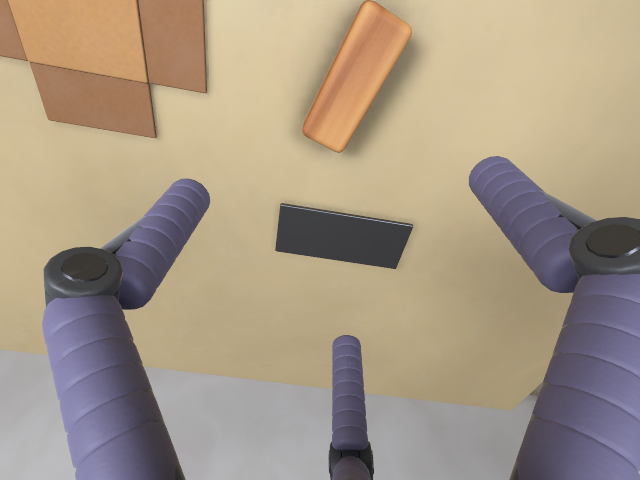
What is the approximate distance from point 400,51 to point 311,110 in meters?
0.096

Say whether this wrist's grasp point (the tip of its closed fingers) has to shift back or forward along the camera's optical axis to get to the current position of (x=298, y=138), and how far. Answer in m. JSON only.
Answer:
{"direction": "forward", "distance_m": 0.251}

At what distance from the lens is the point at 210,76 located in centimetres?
34.5

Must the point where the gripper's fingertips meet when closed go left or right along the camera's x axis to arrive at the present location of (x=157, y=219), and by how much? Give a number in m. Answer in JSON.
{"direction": "left", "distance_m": 0.052}

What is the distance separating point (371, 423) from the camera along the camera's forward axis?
1856 mm

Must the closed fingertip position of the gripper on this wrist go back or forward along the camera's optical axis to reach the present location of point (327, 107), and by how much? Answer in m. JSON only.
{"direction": "forward", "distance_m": 0.191}

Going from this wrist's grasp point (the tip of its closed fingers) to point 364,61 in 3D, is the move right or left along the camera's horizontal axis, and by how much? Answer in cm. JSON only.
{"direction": "right", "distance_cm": 3.2}

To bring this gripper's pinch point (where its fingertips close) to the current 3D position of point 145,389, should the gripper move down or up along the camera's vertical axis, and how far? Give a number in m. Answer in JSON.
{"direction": "down", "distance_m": 0.024}

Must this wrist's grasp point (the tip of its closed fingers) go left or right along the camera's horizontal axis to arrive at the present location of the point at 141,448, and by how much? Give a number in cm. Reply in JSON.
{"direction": "left", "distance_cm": 3.6}

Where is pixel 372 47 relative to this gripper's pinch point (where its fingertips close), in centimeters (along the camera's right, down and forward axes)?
(3.8, -17.3, 16.0)

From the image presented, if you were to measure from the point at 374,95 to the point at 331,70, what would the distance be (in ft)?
0.152

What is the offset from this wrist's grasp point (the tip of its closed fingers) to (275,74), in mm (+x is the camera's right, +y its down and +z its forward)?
(-54, -175, 212)

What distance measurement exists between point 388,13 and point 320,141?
0.123 metres

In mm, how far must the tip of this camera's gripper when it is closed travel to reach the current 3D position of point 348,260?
354

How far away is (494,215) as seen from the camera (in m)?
0.091

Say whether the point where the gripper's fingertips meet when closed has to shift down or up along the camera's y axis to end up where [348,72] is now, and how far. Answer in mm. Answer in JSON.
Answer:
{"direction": "up", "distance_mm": 157}

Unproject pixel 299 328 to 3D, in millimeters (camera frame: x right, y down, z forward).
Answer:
(-36, 157, 587)

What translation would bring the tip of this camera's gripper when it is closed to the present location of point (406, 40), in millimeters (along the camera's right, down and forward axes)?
(67, -177, 157)

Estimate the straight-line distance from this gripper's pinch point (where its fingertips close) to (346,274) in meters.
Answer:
0.381

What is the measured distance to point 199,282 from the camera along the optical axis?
1.726 ft
